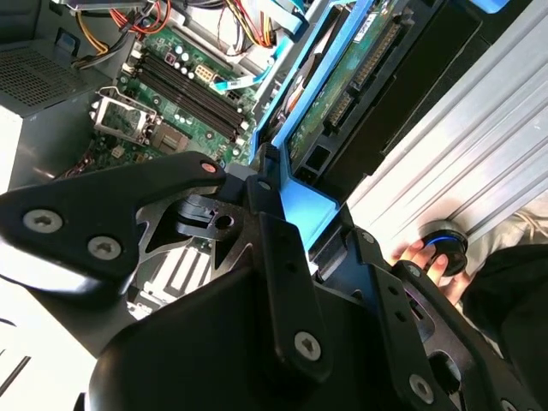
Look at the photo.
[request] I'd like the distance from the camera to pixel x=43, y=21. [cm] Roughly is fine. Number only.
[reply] 38
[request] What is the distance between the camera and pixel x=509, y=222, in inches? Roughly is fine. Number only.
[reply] 27
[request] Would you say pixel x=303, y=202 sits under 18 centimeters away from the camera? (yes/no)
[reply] yes
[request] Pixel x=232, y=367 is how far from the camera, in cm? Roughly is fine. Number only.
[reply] 6
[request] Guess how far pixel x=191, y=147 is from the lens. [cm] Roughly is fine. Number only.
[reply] 44
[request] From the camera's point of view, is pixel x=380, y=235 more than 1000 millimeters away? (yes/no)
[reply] no
